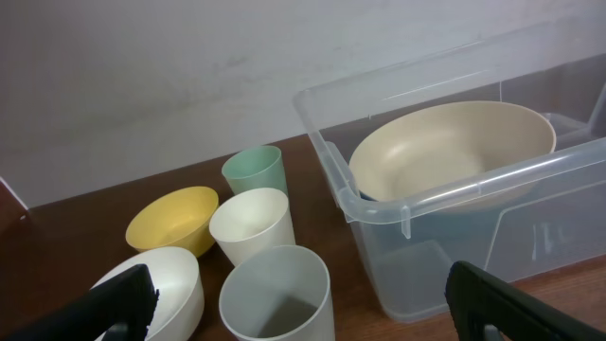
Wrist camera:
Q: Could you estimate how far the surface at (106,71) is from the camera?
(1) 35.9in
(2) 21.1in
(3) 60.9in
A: 2
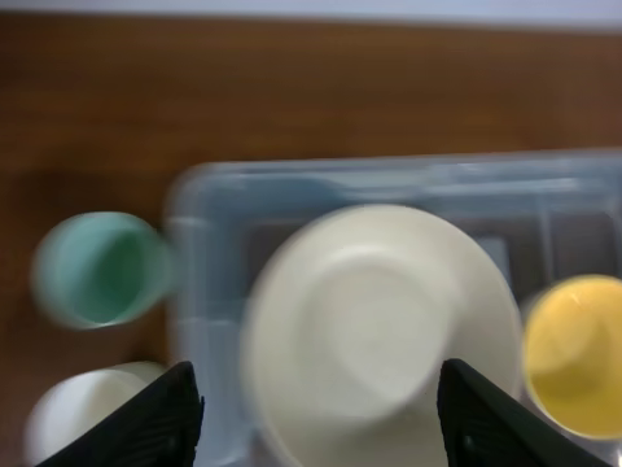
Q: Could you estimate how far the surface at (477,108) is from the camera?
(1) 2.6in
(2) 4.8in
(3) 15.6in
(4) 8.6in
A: 3
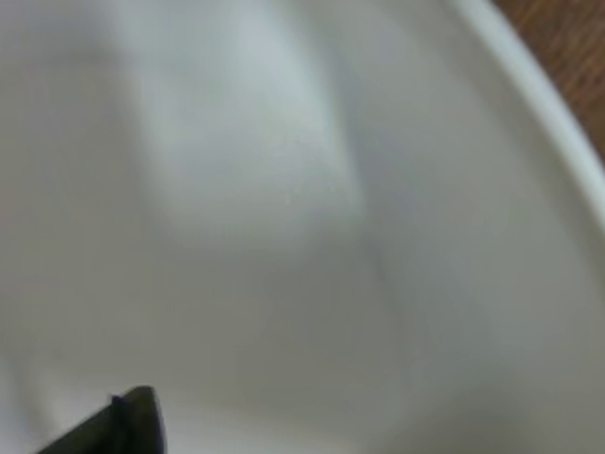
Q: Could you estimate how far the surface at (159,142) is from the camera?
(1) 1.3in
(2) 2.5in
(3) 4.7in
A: 3
